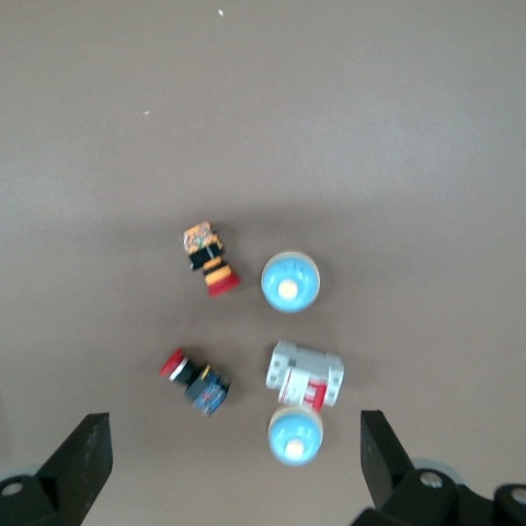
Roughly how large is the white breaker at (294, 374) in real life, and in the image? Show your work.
Physical size ≈ 7.6 cm
Endpoints: (269, 368), (339, 387)
Apparent size = √((339 − 269)² + (387 − 368)²) = 73 px
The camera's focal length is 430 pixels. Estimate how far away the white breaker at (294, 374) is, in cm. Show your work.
Depth = focal length × physical size / apparent size = 430 × 7.6 / 73 = 44.8 cm
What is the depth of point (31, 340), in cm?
53.0
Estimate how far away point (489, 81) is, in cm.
41.2
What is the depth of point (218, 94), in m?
0.448
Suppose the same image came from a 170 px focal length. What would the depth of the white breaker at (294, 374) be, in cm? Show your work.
Depth = focal length × physical size / apparent size = 170 × 7.6 / 73 = 17.7 cm
